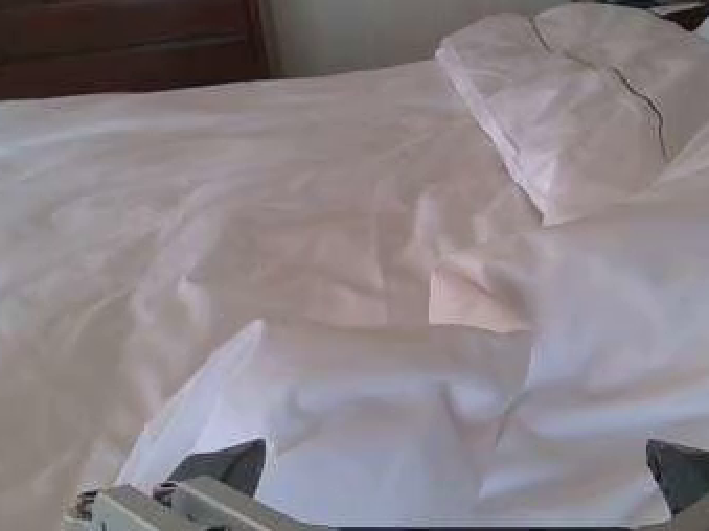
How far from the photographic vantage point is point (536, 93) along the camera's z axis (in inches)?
44.10

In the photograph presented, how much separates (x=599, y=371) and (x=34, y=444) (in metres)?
0.476

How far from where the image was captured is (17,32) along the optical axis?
3096 millimetres

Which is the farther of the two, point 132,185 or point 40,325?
point 132,185

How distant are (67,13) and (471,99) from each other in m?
2.224

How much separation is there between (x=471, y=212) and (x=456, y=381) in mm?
621

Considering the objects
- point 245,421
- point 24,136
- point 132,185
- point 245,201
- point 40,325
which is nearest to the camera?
point 245,421

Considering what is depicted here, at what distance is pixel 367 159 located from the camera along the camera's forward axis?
3.659 ft

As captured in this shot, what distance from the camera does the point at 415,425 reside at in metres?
0.320

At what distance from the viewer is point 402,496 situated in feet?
1.024

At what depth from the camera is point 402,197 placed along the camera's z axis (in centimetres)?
100.8

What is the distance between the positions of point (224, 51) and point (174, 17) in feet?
0.694

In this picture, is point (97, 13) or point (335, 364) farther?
point (97, 13)

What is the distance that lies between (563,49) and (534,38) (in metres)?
0.124

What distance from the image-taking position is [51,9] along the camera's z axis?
3.062 meters

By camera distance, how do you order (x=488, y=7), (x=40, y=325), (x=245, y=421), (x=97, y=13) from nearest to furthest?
(x=245, y=421) < (x=40, y=325) < (x=97, y=13) < (x=488, y=7)

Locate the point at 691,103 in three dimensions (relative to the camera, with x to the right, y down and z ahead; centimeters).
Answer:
(41.0, -19.8, 96.9)

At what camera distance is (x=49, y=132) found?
1456 mm

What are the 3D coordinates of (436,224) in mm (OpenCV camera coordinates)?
(93, -46, 926)

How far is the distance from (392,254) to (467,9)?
291.7 centimetres

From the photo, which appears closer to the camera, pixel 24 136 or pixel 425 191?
pixel 425 191

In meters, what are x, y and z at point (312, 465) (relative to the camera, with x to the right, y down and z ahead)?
(-0.015, 0.074, 0.304)

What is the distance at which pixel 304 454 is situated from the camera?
30.5 cm
